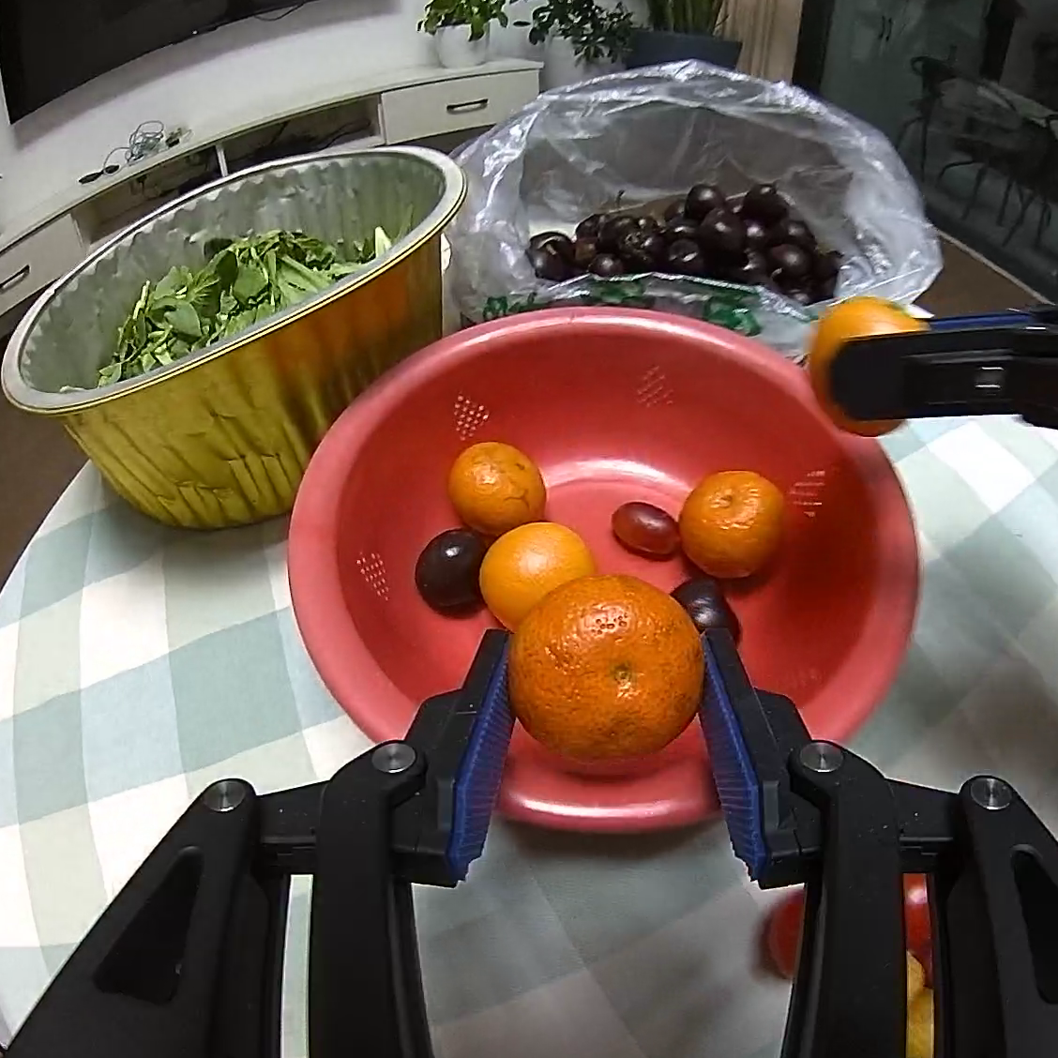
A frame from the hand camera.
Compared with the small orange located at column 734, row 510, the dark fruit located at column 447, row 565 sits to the left in the photo.
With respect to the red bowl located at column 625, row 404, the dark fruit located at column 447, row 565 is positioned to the left in the frame.
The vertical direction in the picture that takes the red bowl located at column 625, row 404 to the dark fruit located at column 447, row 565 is down.
